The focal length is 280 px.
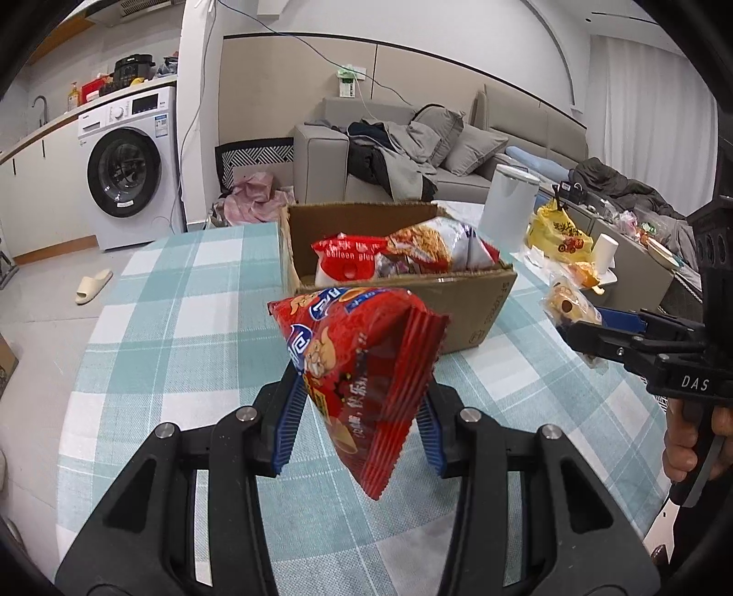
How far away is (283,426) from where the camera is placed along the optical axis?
0.256 feet

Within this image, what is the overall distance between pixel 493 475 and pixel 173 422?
1.066ft

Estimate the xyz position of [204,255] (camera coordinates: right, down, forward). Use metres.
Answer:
(-0.322, -0.068, 0.523)

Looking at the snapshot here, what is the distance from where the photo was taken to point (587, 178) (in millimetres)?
1916

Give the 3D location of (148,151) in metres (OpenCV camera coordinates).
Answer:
(-1.345, -0.871, 1.265)

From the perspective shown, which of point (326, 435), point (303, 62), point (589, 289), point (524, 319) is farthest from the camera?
point (303, 62)

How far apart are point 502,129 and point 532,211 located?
2.225m

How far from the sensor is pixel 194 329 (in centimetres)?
36.1

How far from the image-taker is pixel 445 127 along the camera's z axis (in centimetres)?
184.9

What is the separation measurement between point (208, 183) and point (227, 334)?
73.09 inches

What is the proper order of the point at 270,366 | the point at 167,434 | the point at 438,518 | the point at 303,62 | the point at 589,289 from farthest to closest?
the point at 303,62 > the point at 589,289 > the point at 270,366 > the point at 438,518 > the point at 167,434

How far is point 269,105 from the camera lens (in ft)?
6.201

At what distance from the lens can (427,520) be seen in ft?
0.628

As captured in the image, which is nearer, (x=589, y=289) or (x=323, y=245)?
(x=323, y=245)

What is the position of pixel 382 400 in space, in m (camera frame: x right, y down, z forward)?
(0.007, 0.032, 0.077)

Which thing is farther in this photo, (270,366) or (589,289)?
(589,289)

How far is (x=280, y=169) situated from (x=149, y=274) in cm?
209.5

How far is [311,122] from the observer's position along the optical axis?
2076mm

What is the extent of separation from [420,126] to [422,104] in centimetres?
60.0

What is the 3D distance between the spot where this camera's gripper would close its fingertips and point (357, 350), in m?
0.057

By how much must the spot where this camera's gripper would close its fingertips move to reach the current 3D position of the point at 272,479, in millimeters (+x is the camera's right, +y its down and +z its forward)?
(-83, 150, 86)

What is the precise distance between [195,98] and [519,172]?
180.9 cm

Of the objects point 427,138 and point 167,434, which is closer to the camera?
point 167,434

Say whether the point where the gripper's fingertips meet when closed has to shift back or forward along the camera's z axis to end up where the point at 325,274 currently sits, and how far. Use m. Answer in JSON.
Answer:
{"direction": "forward", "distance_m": 0.164}

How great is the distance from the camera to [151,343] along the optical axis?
1.057ft

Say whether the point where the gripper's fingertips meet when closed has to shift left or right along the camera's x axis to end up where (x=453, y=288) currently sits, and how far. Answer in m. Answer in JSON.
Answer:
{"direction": "right", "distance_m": 0.101}

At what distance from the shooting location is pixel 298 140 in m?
1.752
